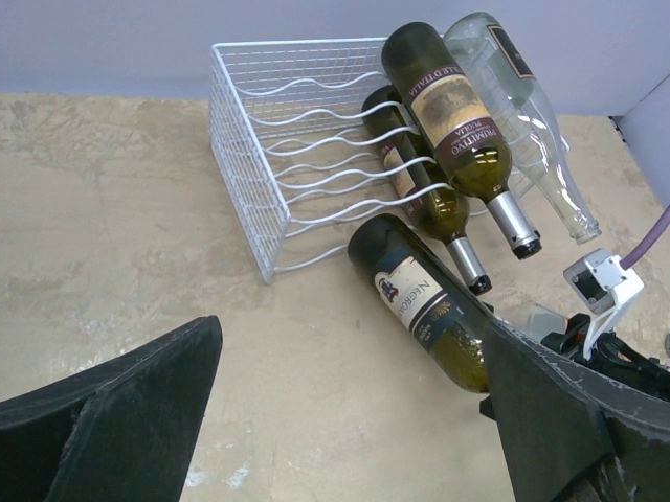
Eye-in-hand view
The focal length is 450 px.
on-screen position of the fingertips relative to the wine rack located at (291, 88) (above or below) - Below.
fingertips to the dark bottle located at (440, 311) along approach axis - 16.6 cm.
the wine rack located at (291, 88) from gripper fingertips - 43.0 cm.
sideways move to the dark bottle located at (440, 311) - 7.1 cm right.
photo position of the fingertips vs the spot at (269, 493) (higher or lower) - Higher.
